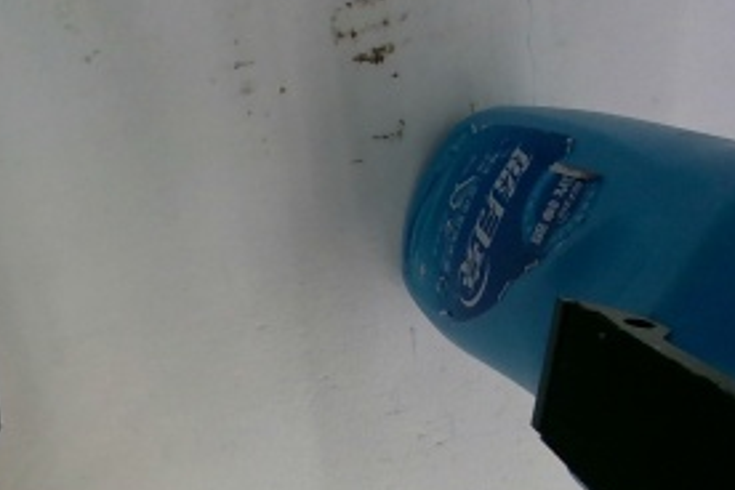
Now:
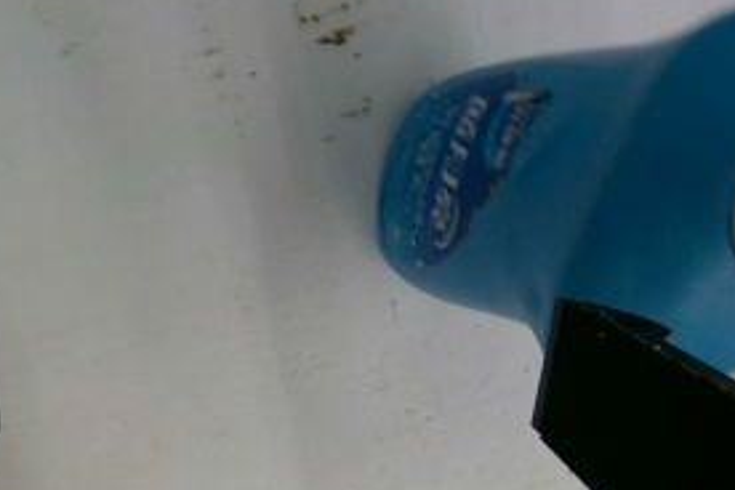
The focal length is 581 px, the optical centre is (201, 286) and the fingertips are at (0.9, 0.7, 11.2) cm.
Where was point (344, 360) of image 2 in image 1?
[359, 383]
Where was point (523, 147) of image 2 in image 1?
[564, 231]
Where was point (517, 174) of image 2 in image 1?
[556, 260]
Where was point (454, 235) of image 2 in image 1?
[481, 298]
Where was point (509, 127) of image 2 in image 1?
[551, 202]
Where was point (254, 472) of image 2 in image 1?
[261, 483]
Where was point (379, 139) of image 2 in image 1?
[411, 165]
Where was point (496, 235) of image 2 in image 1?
[525, 314]
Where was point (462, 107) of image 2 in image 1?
[502, 158]
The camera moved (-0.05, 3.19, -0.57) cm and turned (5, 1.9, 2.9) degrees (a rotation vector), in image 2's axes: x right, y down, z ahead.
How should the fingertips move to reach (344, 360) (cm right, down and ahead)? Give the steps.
In image 1: (359, 383)
Lens distortion: small
Corrected for the turn = (359, 383) rotated by (-5, -1.9, -2.9) degrees = (347, 427)
Disparity in y = 427 - 360 = 67 px
Pixels from centre = 427 - 286 = 141 px
Depth = (focal length * move down - pixels from centre * move ahead) / disparity = (581 * 3.19 - 141 * (-0.57)) / 67 = (1853.39 - (-80.37)) / 67 = 1933.76 / 67 = 28.9 cm
Right of the camera = (x - centre x) * depth / focal length = (344 - 201) * 28.9 / 581 = 7.1 cm
Down from the camera = (y - centre y) * depth / focal length = (360 - 286) * 28.9 / 581 = 3.7 cm
From the fingertips = (right, down, depth) - fingertips = (7.1, 3.7, 28.9) - (0.9, 0.7, 11.2) = (6.2, 3.0, 17.7) cm
Between the fingers? no
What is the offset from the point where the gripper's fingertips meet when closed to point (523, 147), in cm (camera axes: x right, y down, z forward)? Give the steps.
In image 1: (564, 231)
Lens distortion: small
Corrected for the turn = (564, 231) rotated by (-5, -1.9, -2.9) degrees = (534, 265)
Disparity in y = 265 - 147 = 118 px
Pixels from centre = 265 - 286 = -21 px
Depth = (focal length * move down - pixels from centre * move ahead) / disparity = (581 * 3.19 - (-21) * (-0.57)) / 118 = (1853.39 - 11.97) / 118 = 1841.42 / 118 = 15.6 cm
Right of the camera = (x - centre x) * depth / focal length = (523 - 201) * 15.6 / 581 = 8.6 cm
Down from the camera = (y - centre y) * depth / focal length = (147 - 286) * 15.6 / 581 = -3.7 cm
From the fingertips = (right, down, depth) - fingertips = (8.6, -3.7, 15.6) - (0.9, 0.7, 11.2) = (7.7, -4.4, 4.4) cm
Between the fingers? no
